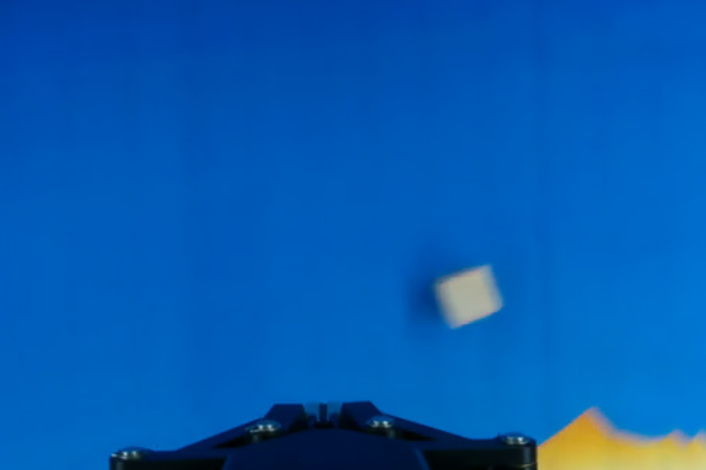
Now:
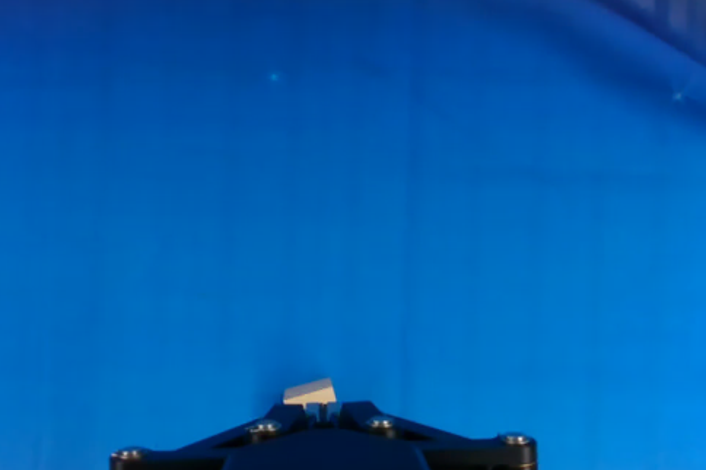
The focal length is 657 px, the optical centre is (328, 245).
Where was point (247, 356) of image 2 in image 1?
[399, 243]
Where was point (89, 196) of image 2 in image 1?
[239, 107]
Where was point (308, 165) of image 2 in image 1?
[438, 59]
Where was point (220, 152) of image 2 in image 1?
[356, 54]
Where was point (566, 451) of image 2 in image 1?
[701, 301]
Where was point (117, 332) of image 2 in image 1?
[278, 231]
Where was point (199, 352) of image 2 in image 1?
[355, 243]
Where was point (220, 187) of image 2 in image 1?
[359, 87]
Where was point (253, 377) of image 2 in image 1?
[407, 261]
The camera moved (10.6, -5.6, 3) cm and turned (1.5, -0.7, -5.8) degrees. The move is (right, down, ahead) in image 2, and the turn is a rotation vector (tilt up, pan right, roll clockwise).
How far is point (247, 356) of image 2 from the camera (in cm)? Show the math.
Same point in image 1: (399, 243)
Lens distortion: small
Corrected for the turn = (399, 243) rotated by (-1.5, 0.7, 5.8) degrees = (406, 268)
Shift in x = 406 - 247 = 159 px
Pixels from centre = 406 - 328 = 78 px
Depth = (focal length × move right - pixels from centre × move ahead) / shift = (657 × 10.6 - 78 × 3) / 159 = (6964.2 - 234) / 159 = 6730.2 / 159 = 42.3 cm
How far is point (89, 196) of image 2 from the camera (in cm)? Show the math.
Same point in image 1: (239, 107)
Lens distortion: small
Corrected for the turn = (239, 107) rotated by (-1.5, 0.7, 5.8) degrees = (261, 117)
Shift in x = 261 - 89 = 172 px
Pixels from centre = 261 - 328 = -67 px
Depth = (focal length × move right - pixels from centre × move ahead) / shift = (657 × 10.6 - (-67) × 3) / 172 = (6964.2 - (-201)) / 172 = 7165.2 / 172 = 41.7 cm
